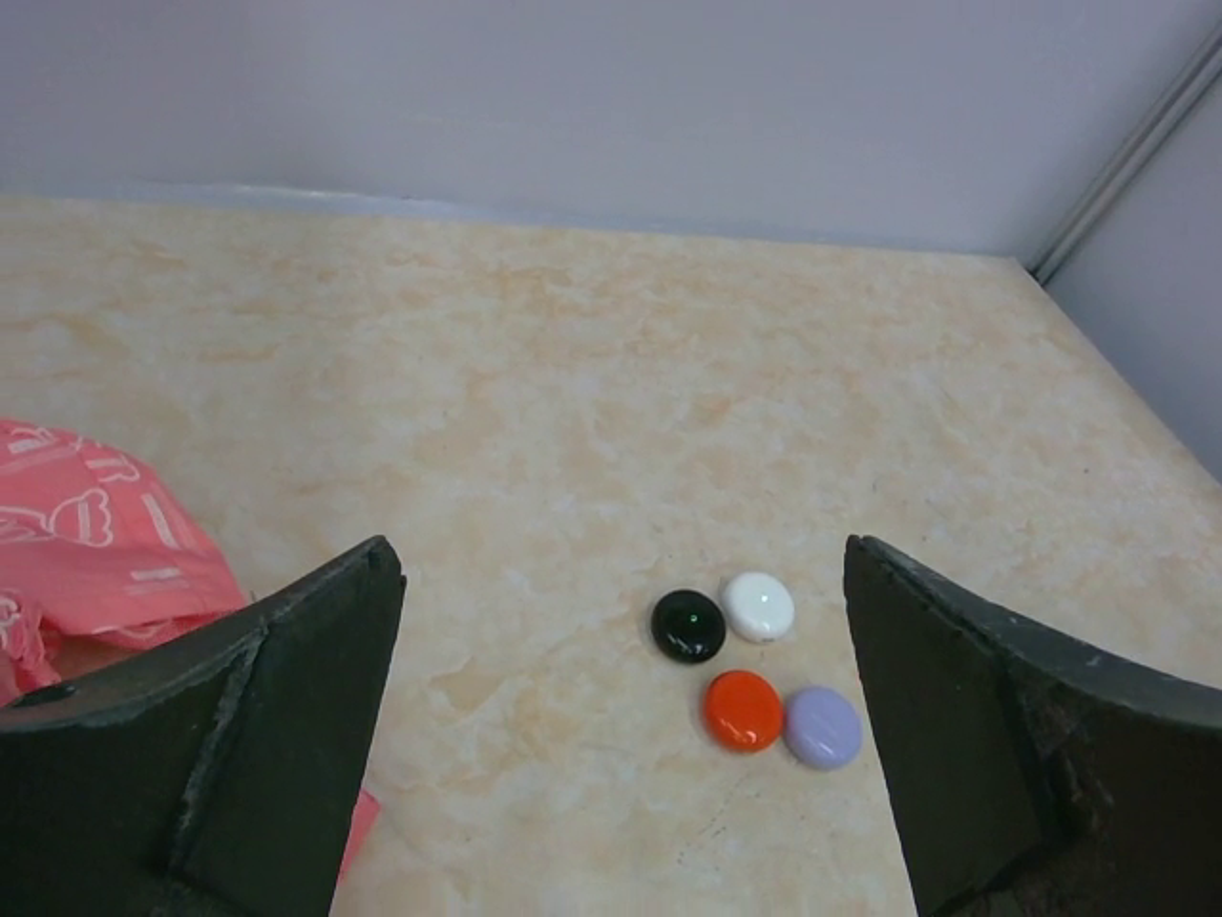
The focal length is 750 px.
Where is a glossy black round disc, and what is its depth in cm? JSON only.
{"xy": [690, 625], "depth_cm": 46.8}
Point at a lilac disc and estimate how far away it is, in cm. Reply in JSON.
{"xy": [821, 721], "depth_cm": 44.8}
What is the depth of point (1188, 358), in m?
0.829
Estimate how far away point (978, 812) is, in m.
0.090
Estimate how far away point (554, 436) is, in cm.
56.9
